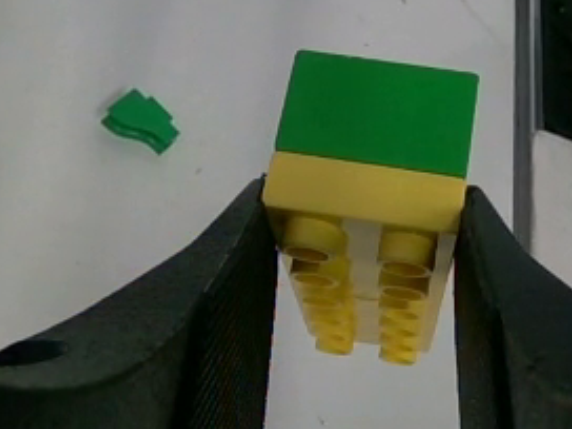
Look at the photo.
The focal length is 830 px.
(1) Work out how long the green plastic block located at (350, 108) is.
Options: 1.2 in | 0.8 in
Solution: 1.2 in
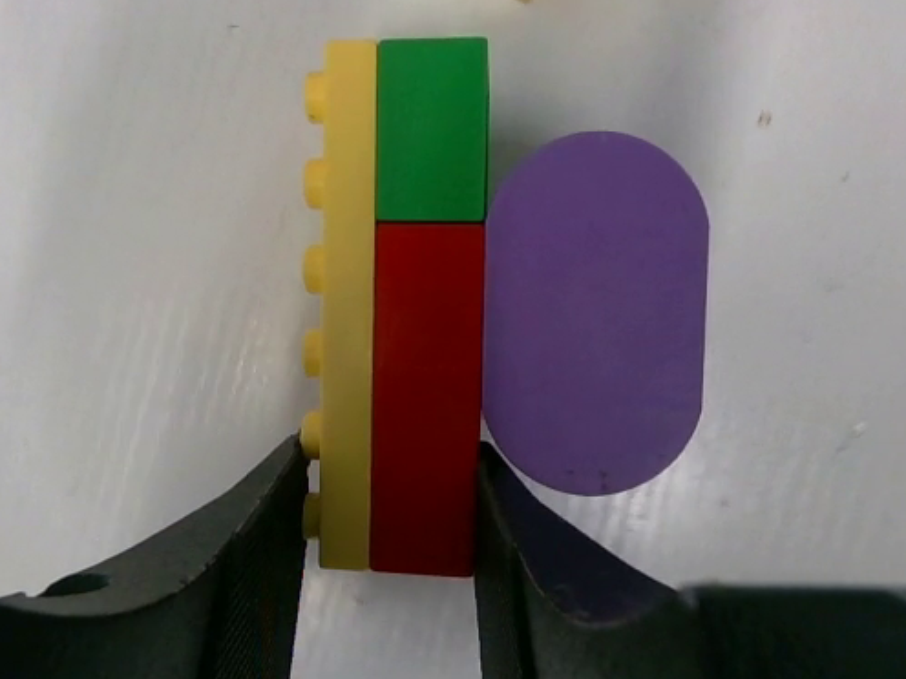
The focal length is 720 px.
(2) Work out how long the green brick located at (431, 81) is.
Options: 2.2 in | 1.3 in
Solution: 1.3 in
